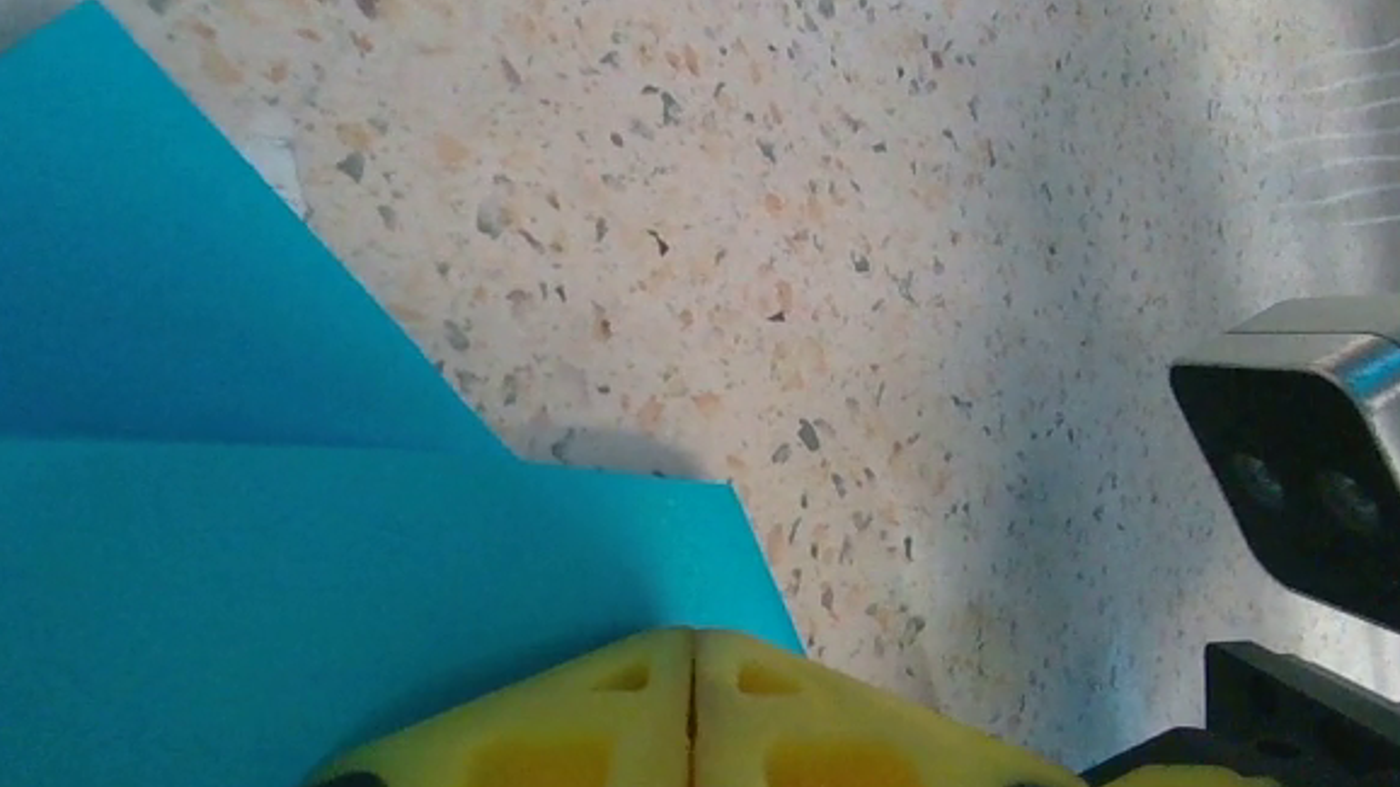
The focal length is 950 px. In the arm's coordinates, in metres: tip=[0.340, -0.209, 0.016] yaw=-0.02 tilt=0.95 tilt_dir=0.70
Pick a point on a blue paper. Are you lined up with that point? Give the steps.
Blue paper: pixel (107, 279)
Spot straight below the gripper: (632, 668)
Offset right in the picture ~ -0.052 m
Offset up in the picture ~ 0.035 m
Picture right, in the arm's axes = (cos(yaw), sin(yaw)) = (cos(-0.02), sin(-0.02)) = (1.000, -0.020)
Picture up, in the arm's axes = (-sin(yaw), cos(yaw)) = (0.020, 1.000)
Move = offset right * picture right + offset up * picture up = -0.052 * (1.000, -0.020) + 0.035 * (0.020, 1.000) = (-0.051, 0.036) m
Goal = tip + move = (0.340, -0.209) + (-0.051, 0.036) = (0.289, -0.173) m
Distance to move = sqrt((-0.051)**2 + 0.036**2) = 0.062 m
Lined up (within 0.02 m)? 0.062 >= 0.02, so no
